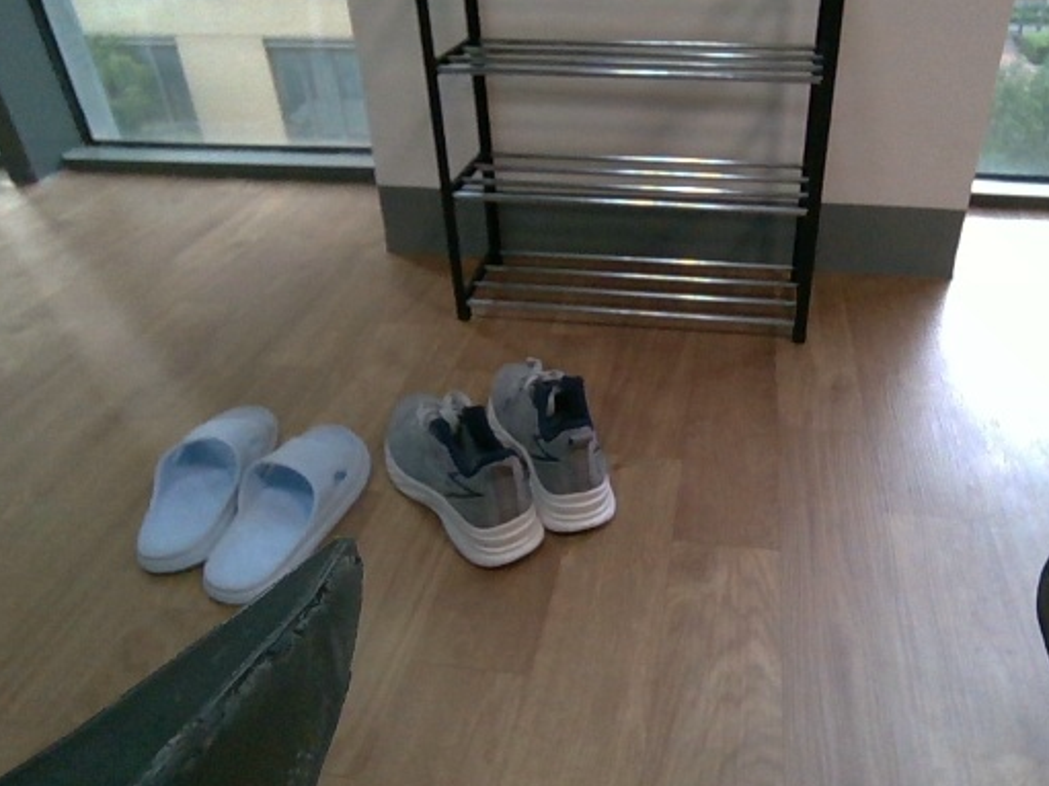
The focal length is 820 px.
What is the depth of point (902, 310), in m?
1.21
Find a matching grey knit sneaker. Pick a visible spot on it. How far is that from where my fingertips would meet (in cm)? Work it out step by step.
Where the fingertips would meet: at (699, 568), depth ≈ 10.0 cm
Matching grey knit sneaker: at (536, 405), depth ≈ 79.2 cm
Ahead = object depth - fingertip depth = 79.2 - 10.0 = 69.2 cm
Right of the fingertips ≈ -10.3 cm
Down from the fingertips ≈ -0.3 cm
Total distance = √(ahead² + right² + down²) = √(69.2² + (-10.3)² + (-0.3)²) = 70.0 cm
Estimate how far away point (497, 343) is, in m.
1.12
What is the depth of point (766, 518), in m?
0.83
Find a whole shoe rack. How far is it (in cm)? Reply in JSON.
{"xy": [514, 282], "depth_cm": 125.7}
